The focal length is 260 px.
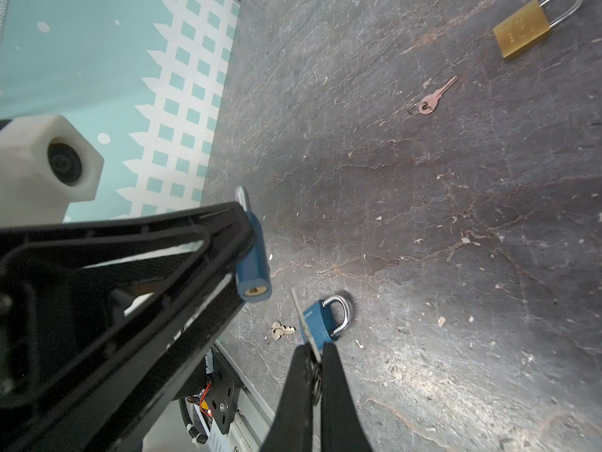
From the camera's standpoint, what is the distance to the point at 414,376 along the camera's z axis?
182 millimetres

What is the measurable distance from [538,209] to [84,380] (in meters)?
0.21

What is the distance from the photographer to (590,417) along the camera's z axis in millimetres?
116

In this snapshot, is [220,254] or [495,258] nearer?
[220,254]

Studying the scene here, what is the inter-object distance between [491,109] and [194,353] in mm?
215

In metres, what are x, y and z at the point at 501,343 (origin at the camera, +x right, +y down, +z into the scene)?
(0.118, 0.065, 0.145)

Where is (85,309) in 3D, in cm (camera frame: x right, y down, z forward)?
(-7.3, 2.7, 9.3)

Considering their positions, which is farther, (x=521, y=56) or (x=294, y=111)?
(x=294, y=111)

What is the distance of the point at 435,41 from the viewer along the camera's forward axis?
0.20 meters

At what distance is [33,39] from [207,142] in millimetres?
333

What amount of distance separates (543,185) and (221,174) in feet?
1.65

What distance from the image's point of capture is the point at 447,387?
16.4cm

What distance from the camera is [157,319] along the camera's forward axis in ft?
0.24

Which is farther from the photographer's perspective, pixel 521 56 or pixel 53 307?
pixel 521 56

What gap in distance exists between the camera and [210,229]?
0.09 metres

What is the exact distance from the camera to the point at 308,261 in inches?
11.34

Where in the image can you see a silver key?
(301, 317)

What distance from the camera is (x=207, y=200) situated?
22.73 inches
